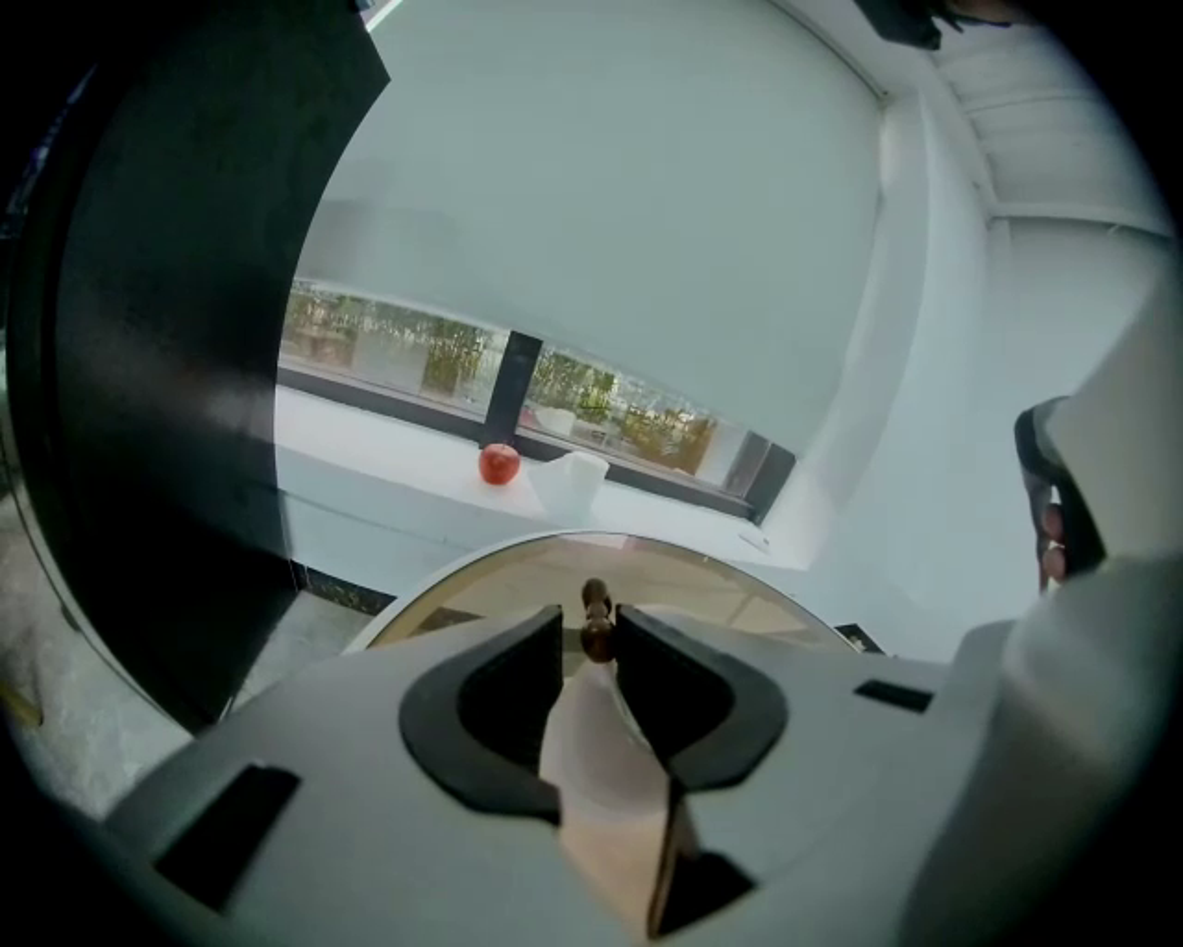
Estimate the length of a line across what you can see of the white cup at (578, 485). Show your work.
Real size ~ 13.8 cm
Edges: (540, 500), (605, 476)
Apparent size = sqrt((605 - 540)**2 + (500 - 476)**2) = 69 px
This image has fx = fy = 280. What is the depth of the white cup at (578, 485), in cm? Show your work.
Distance = focal length * real size / apparent size = 280 * 13.8 / 69 = 56.0 cm
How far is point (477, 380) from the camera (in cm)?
77.0
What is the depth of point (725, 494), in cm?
94.2
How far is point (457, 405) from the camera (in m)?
0.719
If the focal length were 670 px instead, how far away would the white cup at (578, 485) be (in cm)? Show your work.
Distance = focal length * real size / apparent size = 670 * 13.8 / 69 = 134.0 cm
